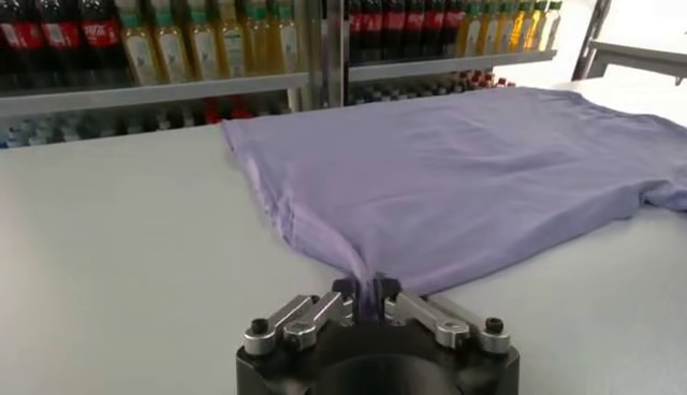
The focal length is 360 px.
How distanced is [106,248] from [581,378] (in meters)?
0.323

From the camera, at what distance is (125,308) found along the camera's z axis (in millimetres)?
221

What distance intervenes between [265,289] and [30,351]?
131 mm

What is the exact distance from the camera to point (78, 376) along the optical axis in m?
0.184

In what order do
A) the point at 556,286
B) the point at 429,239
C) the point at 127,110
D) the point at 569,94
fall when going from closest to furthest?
the point at 556,286 → the point at 429,239 → the point at 569,94 → the point at 127,110

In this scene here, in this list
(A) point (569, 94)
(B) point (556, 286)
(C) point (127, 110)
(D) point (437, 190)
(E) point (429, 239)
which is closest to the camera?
(B) point (556, 286)

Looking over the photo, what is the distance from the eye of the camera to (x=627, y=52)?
1095 mm

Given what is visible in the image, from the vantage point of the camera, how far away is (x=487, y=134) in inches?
18.11

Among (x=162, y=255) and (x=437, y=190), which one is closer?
(x=162, y=255)

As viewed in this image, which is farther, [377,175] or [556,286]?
[377,175]

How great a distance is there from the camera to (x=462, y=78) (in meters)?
1.419

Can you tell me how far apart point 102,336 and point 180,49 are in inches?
33.00

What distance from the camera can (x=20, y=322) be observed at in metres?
0.211

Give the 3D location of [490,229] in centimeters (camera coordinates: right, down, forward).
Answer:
(12.1, 2.1, 29.3)

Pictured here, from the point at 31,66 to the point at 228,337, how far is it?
922 millimetres

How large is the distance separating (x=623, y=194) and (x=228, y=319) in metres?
0.352

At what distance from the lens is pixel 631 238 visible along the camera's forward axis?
29.0cm

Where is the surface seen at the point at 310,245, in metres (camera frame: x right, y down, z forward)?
(-0.025, 0.031, 0.267)

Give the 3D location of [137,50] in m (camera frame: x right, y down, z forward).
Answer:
(-0.484, -0.358, 0.825)

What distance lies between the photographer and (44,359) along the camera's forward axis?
0.192 metres

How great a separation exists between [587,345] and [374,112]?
0.391m

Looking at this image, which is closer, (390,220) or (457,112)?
(390,220)

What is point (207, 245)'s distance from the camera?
272mm
